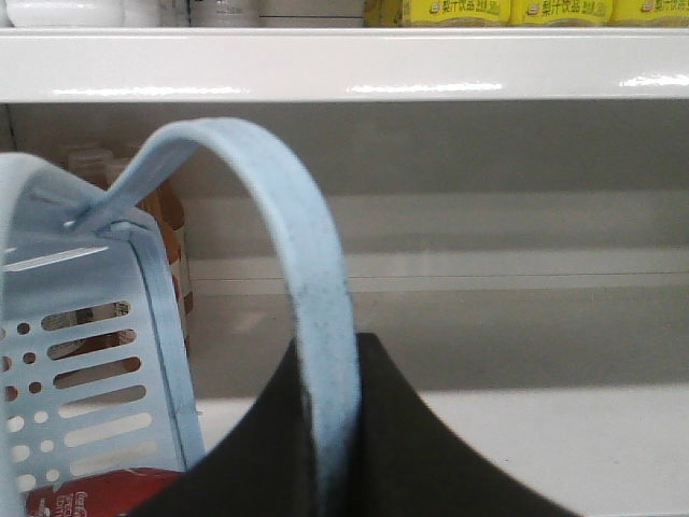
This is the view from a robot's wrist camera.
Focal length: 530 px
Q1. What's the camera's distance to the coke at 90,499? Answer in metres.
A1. 0.276 m

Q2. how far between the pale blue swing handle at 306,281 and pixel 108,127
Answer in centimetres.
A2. 58.5 cm

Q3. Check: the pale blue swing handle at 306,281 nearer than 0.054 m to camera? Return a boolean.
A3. false

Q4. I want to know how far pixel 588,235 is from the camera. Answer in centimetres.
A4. 65.2 cm

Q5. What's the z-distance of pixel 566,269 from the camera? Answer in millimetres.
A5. 665 mm

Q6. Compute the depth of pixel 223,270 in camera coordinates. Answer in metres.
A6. 0.641 m

